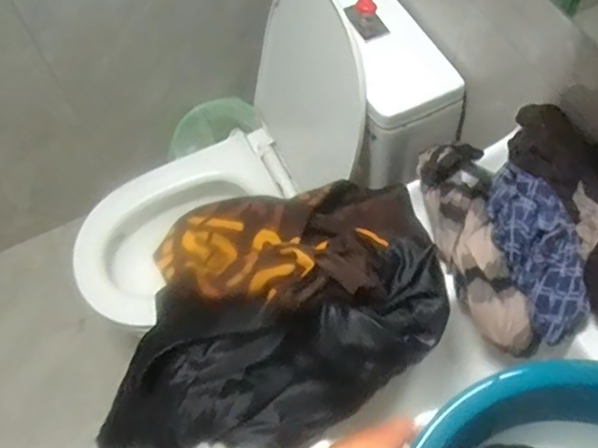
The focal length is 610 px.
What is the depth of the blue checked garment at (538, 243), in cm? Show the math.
Endpoints: (504, 164), (576, 330)
Real span ≈ 19.9 cm
Span in the image = √((576 − 504)² + (330 − 164)²) = 181 px
Distance = focal length × real span / span in the image = 610 × 19.9 / 181 = 67.1 cm
